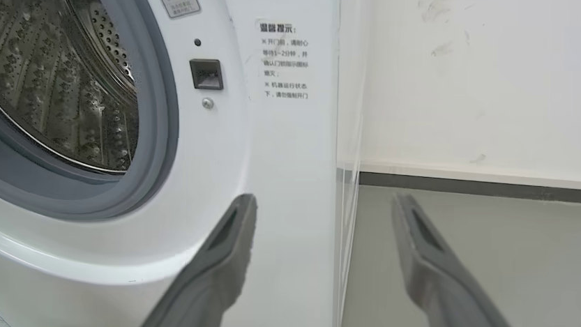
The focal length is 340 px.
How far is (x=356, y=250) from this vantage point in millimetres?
768

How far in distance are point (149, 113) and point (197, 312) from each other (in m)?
0.255

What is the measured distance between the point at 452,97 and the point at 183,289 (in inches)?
33.62

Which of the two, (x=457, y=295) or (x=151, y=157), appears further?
(x=151, y=157)

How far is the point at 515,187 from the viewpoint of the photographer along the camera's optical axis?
86.1cm

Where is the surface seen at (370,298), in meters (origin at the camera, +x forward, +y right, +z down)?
(0.654, 0.159, 0.268)

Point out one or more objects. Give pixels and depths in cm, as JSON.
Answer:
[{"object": "white wall", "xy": [501, 41], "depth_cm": 71.3}, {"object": "dark strip", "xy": [501, 189], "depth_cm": 87.5}]

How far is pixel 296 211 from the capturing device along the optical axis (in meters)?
0.292

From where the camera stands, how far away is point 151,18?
0.859 ft

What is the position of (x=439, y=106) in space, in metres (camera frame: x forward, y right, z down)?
(0.822, 0.364, -0.141)

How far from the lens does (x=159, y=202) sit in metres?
0.359

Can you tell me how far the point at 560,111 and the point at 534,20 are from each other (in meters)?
0.221

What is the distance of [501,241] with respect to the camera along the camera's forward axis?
0.750 m

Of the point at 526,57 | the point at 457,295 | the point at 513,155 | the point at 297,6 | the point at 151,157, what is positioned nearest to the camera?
the point at 457,295

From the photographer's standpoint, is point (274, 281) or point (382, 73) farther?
point (382, 73)

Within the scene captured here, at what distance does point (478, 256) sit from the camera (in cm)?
71.5

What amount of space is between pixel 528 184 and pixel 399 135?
36.1cm

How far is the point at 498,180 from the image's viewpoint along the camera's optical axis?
85.9cm
